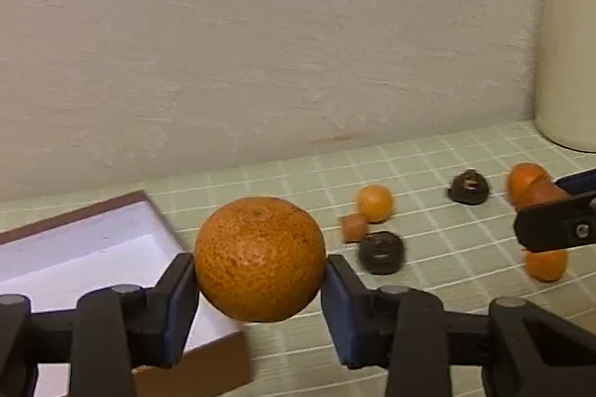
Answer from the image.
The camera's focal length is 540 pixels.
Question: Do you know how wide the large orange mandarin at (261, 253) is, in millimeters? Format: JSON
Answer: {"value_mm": 35}

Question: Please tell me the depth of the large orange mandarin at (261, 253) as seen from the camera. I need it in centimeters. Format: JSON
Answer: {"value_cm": 13.7}

